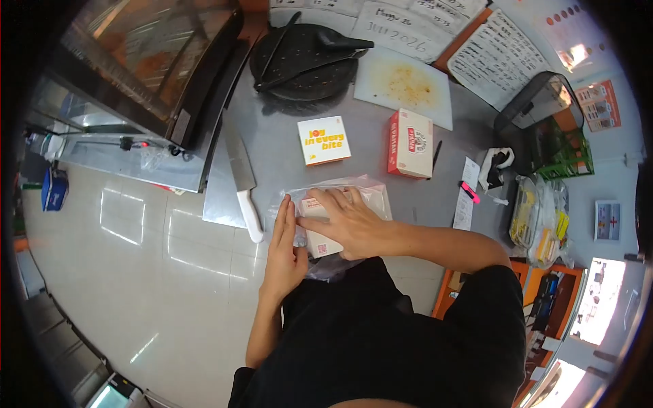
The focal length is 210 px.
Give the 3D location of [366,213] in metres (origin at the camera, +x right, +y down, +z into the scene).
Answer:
(0.055, 0.005, 0.341)

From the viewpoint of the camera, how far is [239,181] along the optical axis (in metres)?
0.472

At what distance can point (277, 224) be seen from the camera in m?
0.340

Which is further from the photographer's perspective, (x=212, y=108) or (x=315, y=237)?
(x=212, y=108)

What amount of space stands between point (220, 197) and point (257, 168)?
0.384 feet

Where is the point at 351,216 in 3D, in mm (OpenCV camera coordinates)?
(29, 11, 334)

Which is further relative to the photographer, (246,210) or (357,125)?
(357,125)

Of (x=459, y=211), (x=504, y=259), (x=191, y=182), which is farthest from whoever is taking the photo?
(x=459, y=211)

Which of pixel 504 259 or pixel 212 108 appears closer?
pixel 504 259

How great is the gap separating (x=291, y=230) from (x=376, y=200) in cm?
15.3

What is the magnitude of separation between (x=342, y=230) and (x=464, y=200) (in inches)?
19.80

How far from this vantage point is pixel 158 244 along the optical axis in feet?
3.777

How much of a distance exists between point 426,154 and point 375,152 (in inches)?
5.45

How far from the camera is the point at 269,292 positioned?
0.321 meters

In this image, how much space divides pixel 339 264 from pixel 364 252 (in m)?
0.092

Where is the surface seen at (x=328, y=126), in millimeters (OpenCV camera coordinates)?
(-10, -198, 467)

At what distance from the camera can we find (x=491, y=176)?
56.0 centimetres

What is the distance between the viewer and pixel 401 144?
1.603 ft

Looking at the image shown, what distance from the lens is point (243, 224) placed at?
0.466 m

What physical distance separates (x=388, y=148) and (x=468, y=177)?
318 millimetres

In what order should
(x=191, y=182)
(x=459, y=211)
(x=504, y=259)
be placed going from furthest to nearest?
(x=459, y=211)
(x=191, y=182)
(x=504, y=259)

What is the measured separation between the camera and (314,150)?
0.462 m

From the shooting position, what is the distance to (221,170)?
1.525 ft
